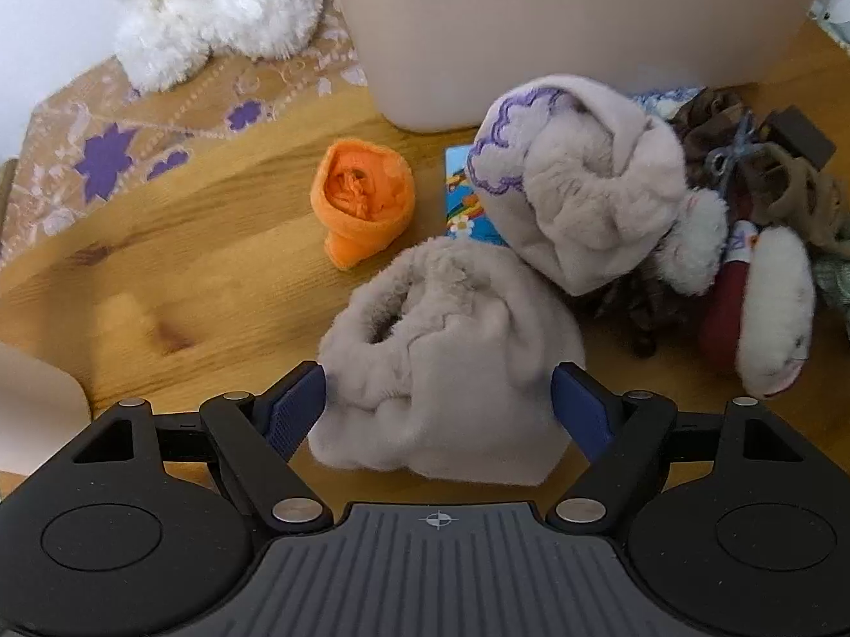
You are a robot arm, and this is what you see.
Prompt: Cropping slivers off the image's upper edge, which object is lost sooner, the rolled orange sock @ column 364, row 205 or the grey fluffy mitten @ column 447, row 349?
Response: the rolled orange sock

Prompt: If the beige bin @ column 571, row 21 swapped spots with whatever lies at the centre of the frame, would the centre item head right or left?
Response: right

